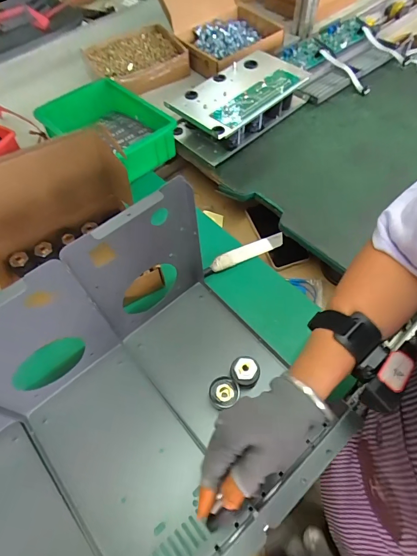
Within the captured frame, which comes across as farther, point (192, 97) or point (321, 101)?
point (321, 101)

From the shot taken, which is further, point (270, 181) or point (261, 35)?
point (261, 35)

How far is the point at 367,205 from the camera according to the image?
2.140 ft

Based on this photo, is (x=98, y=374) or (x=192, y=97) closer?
(x=98, y=374)

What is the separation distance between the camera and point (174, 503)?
1.350 ft

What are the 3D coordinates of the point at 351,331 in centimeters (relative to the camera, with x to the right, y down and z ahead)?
(12.9, 4.9, 31.6)

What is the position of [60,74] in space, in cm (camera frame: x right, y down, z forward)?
(-37.3, -51.2, 87.9)

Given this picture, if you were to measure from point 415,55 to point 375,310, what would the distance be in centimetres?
101.8

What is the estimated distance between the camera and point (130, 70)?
30.47 inches

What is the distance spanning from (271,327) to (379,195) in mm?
358

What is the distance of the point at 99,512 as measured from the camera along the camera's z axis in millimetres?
404

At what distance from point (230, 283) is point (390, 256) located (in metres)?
0.26

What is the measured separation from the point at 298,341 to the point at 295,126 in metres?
0.48

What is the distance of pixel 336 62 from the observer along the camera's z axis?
2.642 ft

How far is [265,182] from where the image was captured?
0.67 metres

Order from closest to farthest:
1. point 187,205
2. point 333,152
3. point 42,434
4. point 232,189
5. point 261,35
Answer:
point 187,205, point 42,434, point 232,189, point 333,152, point 261,35

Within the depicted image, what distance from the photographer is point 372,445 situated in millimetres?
412

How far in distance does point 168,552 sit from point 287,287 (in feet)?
1.21

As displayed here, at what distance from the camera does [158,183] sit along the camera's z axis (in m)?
0.67

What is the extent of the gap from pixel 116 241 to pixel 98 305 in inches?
3.42

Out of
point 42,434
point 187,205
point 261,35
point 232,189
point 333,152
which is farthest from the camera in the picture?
point 261,35

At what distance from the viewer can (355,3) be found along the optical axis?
3.599ft

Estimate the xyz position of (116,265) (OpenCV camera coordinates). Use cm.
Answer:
(-10.1, -1.4, 38.6)
